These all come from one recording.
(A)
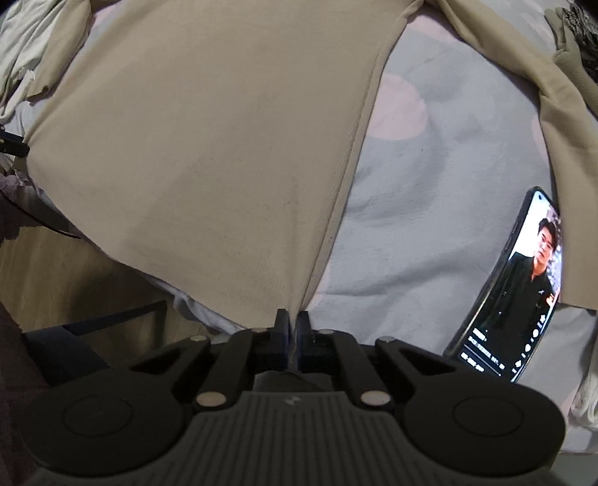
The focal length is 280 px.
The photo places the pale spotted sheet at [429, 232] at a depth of 0.14 m.
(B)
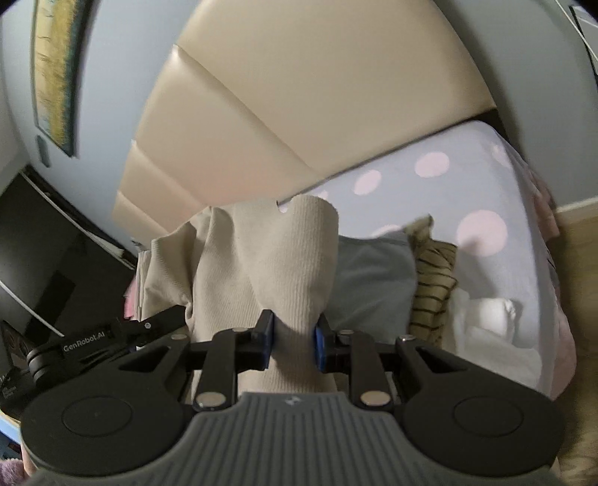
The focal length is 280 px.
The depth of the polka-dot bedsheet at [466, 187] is 0.37 m.
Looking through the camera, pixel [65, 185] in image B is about 1.72 m away.
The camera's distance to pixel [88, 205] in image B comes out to 1.84 m.
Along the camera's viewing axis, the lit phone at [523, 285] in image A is 0.13 m out.
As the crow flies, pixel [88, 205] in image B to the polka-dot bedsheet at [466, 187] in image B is 2.48 m.
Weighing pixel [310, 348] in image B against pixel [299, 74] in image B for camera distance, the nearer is pixel [310, 348] in image B.
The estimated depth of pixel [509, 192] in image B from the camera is 0.30 m.
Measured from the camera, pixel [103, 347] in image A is 0.95 m away.
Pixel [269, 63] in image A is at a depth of 0.17 m.
